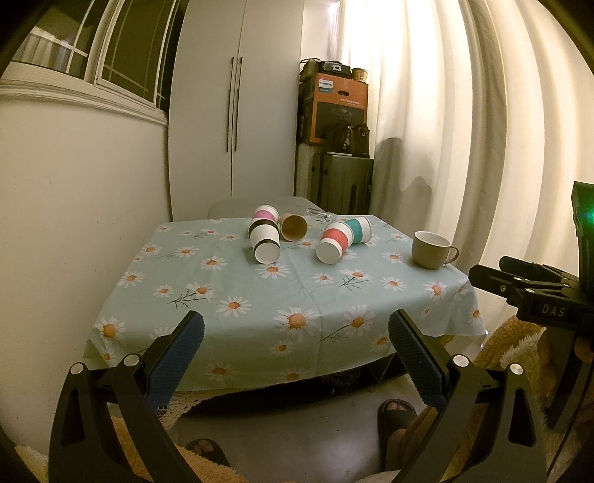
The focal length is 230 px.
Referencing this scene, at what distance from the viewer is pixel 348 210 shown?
1467 millimetres

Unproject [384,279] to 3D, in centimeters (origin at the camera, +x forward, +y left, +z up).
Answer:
(44.6, -17.7, -6.3)

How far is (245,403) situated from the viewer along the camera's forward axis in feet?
1.72

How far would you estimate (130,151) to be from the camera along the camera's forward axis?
2.865ft

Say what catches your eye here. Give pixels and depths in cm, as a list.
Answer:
- beige mug [433, 249]: 46.1 cm
- suitcase [344, 182]: 138.7 cm
- white wardrobe [237, 111]: 145.9 cm
- daisy tablecloth [259, 296]: 37.8 cm

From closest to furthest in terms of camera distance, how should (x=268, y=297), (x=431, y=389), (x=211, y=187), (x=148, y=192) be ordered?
(x=431, y=389) < (x=268, y=297) < (x=148, y=192) < (x=211, y=187)

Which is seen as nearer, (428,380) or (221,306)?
(428,380)

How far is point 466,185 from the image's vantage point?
2.510 feet

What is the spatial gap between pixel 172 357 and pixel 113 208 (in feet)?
3.44

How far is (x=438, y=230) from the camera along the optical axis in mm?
1023

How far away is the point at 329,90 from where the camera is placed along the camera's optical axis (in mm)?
1300

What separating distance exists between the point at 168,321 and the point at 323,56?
7.287ft

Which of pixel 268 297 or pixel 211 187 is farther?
pixel 211 187

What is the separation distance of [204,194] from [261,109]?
2.618ft

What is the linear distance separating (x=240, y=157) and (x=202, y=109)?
1.642ft

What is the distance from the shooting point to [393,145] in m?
1.19

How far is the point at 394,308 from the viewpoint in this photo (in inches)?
14.92

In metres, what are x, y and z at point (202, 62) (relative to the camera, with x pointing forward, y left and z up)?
(1.194, 0.734, 1.417)
